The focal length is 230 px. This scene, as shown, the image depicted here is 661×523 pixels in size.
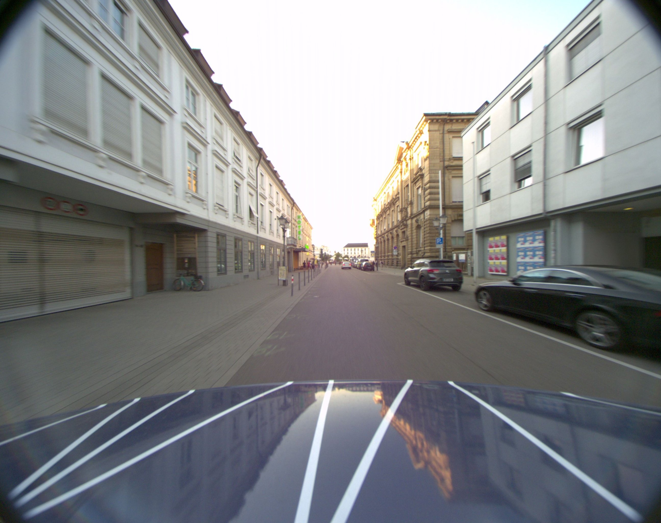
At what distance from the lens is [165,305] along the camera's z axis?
9.08 meters

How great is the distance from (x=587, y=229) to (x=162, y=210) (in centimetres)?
1818

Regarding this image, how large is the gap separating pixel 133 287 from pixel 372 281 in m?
14.2

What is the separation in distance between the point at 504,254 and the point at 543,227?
9.77 ft

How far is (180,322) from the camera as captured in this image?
656 centimetres

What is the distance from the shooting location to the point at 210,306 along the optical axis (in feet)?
29.2

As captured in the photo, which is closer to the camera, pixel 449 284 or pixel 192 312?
pixel 192 312

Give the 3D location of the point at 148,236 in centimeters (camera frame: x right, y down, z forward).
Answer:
(-869, -130, 1097)

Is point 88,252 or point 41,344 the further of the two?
point 88,252

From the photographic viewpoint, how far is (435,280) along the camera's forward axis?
10523mm

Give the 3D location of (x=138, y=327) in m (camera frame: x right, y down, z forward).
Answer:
(-5.10, 1.67, 6.14)

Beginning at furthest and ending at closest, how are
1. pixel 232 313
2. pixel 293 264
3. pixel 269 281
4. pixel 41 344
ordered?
pixel 293 264, pixel 269 281, pixel 232 313, pixel 41 344

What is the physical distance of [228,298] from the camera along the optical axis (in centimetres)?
1075

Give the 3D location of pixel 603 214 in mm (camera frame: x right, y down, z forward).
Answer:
(12242, -2212, 10466)

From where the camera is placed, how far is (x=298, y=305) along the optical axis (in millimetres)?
8843

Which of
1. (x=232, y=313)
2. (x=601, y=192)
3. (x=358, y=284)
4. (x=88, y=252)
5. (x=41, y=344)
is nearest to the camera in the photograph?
(x=41, y=344)

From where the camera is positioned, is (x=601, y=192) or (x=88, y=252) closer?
(x=601, y=192)

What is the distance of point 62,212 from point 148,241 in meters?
3.63

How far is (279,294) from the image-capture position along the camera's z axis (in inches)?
481

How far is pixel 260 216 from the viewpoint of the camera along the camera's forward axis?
21355 millimetres

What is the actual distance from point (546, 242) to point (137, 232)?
1998 cm

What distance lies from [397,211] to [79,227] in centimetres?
3856

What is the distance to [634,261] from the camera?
10420 millimetres
